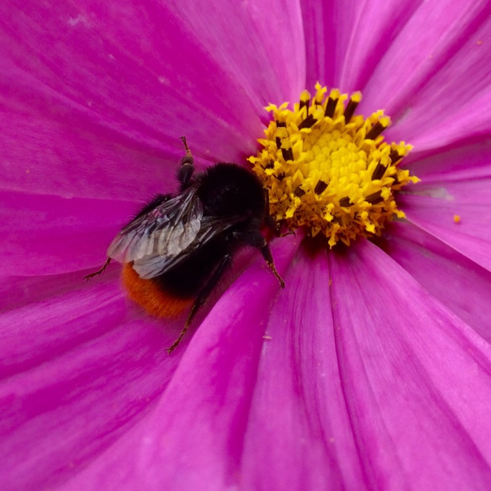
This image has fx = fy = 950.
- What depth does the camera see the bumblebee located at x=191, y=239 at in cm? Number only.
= 7.6
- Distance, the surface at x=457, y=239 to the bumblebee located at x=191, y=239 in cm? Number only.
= 2.7
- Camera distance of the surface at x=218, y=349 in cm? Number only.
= 7.6
